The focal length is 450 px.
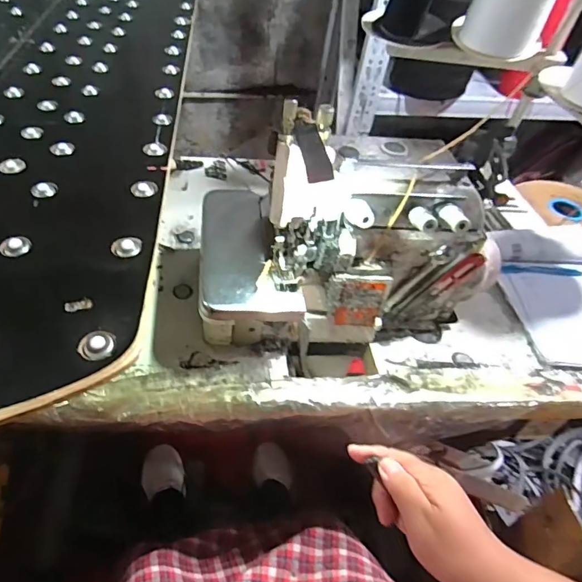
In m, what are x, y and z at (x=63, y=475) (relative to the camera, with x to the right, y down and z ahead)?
(-0.531, 0.425, 0.976)

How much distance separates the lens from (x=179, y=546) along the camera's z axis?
639 mm

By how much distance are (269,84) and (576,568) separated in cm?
173.5

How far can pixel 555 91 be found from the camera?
66.3 cm

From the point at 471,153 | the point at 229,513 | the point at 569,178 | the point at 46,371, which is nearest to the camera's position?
the point at 46,371

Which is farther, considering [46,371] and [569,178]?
[569,178]

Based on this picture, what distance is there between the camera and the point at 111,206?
0.53 m

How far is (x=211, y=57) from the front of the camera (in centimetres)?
167.6

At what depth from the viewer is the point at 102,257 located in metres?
0.48

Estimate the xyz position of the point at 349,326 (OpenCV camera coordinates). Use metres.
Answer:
(0.066, 0.043, 0.569)

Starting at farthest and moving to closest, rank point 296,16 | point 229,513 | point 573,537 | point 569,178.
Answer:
point 569,178, point 296,16, point 229,513, point 573,537

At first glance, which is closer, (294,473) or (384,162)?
(384,162)

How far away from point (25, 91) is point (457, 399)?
2.665 feet

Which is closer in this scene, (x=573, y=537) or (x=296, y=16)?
(x=573, y=537)

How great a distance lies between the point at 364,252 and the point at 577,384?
0.32 meters

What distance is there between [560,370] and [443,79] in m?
1.06

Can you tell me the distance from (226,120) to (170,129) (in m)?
1.29

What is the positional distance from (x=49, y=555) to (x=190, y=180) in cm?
87.0

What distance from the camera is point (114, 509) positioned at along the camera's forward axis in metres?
1.00

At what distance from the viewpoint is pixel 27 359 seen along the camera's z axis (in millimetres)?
379

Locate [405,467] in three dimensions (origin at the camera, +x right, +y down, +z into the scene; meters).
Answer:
(0.088, 0.143, 0.383)

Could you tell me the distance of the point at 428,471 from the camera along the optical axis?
0.38m

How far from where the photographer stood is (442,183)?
0.49 metres
